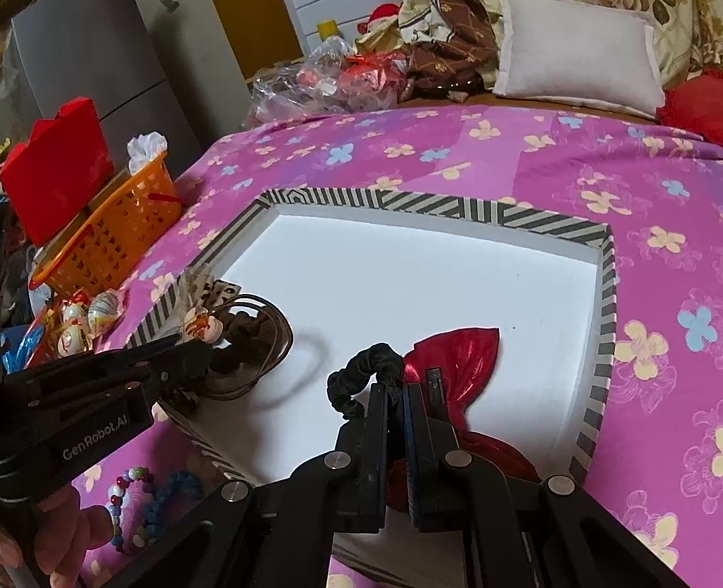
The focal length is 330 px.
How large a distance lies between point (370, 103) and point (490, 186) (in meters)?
0.508

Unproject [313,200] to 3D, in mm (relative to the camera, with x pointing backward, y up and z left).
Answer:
(-315, 92, 48)

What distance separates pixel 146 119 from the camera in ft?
3.122

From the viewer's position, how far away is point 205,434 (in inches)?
7.72

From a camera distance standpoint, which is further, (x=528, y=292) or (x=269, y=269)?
(x=269, y=269)

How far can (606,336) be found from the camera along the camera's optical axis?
13.0 cm

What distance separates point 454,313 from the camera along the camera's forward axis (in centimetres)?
20.4

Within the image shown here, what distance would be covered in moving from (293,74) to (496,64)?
1.737 feet

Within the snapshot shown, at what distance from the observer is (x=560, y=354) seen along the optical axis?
0.162m

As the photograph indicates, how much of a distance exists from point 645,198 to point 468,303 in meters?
0.232

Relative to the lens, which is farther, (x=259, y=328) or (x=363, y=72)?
(x=363, y=72)

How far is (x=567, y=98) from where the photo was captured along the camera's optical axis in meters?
0.510

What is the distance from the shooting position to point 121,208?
40.7cm

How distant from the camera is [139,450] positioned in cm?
20.4

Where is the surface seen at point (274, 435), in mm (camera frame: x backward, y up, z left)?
(-183, -85, 54)

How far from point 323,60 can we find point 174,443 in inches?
36.40

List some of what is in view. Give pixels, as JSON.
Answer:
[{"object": "multicolour bead bracelet", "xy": [127, 509]}]

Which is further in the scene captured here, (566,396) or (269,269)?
(269,269)
